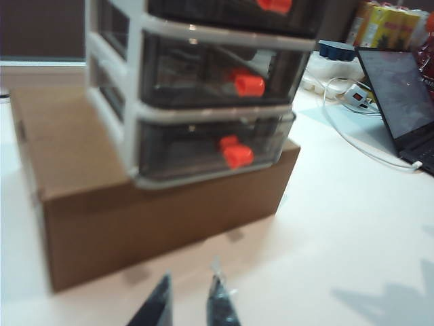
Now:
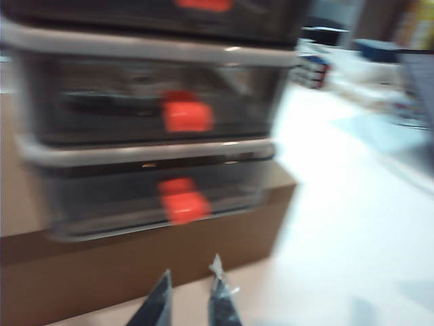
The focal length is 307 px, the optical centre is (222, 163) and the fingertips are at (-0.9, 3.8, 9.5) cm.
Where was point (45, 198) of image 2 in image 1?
[138, 151]
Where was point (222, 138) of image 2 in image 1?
[262, 105]
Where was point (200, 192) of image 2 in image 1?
[247, 146]
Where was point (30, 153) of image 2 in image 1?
[142, 113]
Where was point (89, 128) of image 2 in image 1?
[178, 95]
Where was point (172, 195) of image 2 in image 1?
[229, 147]
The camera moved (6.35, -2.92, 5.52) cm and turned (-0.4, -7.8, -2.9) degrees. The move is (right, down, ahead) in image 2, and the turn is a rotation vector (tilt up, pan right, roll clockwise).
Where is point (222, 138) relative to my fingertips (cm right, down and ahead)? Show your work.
Match in image 1: (262, 105)
Lens distortion: small
Without the rotation = (262, 105) rotated by (0.4, 7.8, 2.9) degrees = (309, 104)
Parallax in x = 309 − 222 = 87 px
Pixels from centre = 309 − 222 = 87 px
Depth = (focal length × move right − pixels from centre × move ahead) / parallax = (307 × 6.35 − 87 × 5.52) / 87 = (1949.45 − 480.24) / 87 = 1469.21 / 87 = 16.9 cm
Right of the camera = (x − centre x) × depth / focal length = (222 − 222) × 16.9 / 307 = 0.0 cm
Down from the camera = (y − centre y) × depth / focal length = (138 − 163) × 16.9 / 307 = -1.4 cm
Offset = (right, down, depth) − fingertips = (0.0, -1.4, 16.9) − (-0.9, 3.8, 9.5) = (0.9, -5.2, 7.4) cm
Between the fingers? no
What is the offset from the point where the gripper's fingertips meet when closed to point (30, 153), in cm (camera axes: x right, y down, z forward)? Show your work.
Match in image 1: (142, 113)
Lens distortion: small
Without the rotation = (142, 113) rotated by (0.4, 7.8, 2.9) degrees = (188, 109)
Parallax in x = 188 − 30 = 158 px
Pixels from centre = 188 − 222 = -34 px
Depth = (focal length × move right − pixels from centre × move ahead) / parallax = (307 × 6.35 − (-34) × 5.52) / 158 = (1949.45 − (-187.68)) / 158 = 2137.13 / 158 = 13.5 cm
Right of the camera = (x − centre x) × depth / focal length = (30 − 222) × 13.5 / 307 = -8.4 cm
Down from the camera = (y − centre y) × depth / focal length = (153 − 163) × 13.5 / 307 = -0.4 cm
Offset = (right, down, depth) − fingertips = (-8.4, -0.4, 13.5) − (-0.9, 3.8, 9.5) = (-7.5, -4.2, 4.0) cm
Between the fingers? no
